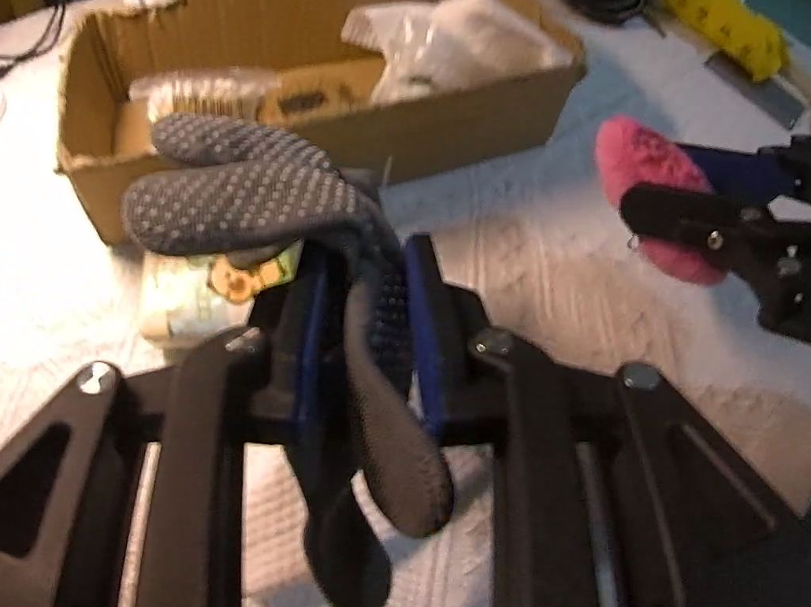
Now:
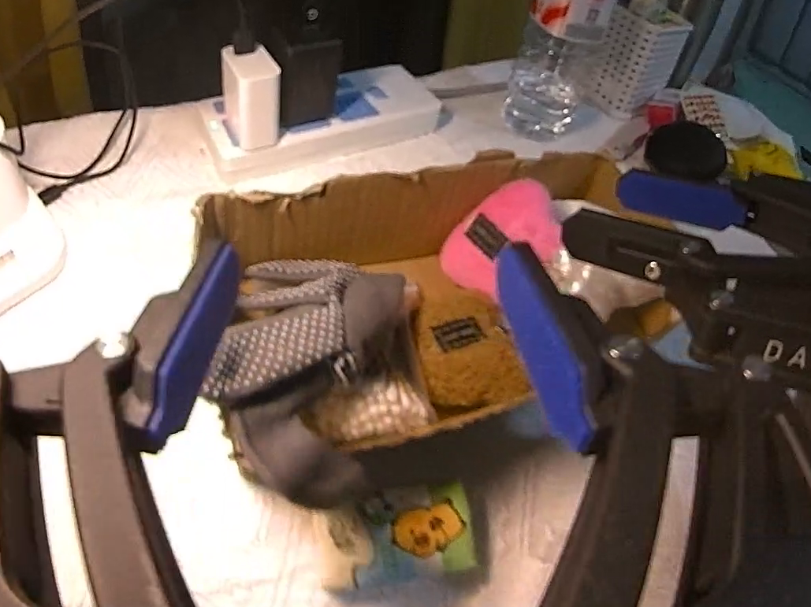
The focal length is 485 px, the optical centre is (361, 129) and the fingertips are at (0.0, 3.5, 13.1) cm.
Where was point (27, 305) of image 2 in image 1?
out of view
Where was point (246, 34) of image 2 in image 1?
out of view
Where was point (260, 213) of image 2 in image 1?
[136, 26]
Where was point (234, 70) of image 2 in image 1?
out of view
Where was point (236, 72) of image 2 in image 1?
out of view
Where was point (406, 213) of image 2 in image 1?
[268, 18]
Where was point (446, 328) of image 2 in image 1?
[292, 101]
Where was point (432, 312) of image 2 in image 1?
[282, 91]
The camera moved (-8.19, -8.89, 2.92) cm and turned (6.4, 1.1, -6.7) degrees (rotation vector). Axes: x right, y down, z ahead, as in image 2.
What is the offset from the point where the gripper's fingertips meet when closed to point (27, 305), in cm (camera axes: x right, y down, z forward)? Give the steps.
Same point in image 1: out of view, so can't triangulate
Depth ≈ 21.0 cm
Right of the camera ≈ -18.7 cm
Down from the camera ≈ 9.8 cm
From the fingertips = (right, down, depth) - fingertips = (-18.7, 9.8, 21.0) - (0.0, 3.5, 13.1) = (-18.7, 6.3, 7.9) cm
Would the fingertips close on that exact spot? no
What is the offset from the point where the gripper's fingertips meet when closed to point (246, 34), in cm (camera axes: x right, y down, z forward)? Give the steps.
Same point in image 1: out of view, so can't triangulate
Depth ≈ 29.9 cm
Right of the camera ≈ -7.4 cm
Down from the camera ≈ -6.1 cm
From the fingertips = (right, down, depth) - fingertips = (-7.4, -6.1, 29.9) - (0.0, 3.5, 13.1) = (-7.4, -9.6, 16.8) cm
Would the fingertips close on that exact spot? no
